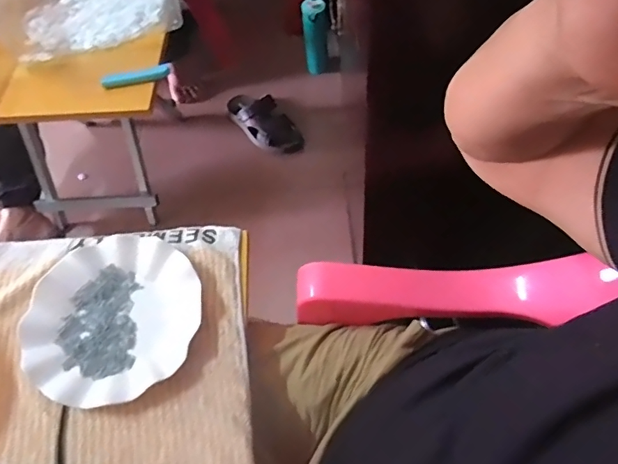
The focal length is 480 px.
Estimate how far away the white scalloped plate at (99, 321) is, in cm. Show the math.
Opposite edges: (20, 321), (200, 321)
Physical size ≈ 19.2 cm
Size in pixels = 200 − 20 = 180 px
Distance = focal length × physical size ÷ size in pixels = 480 × 19.2 ÷ 180 = 51.2 cm
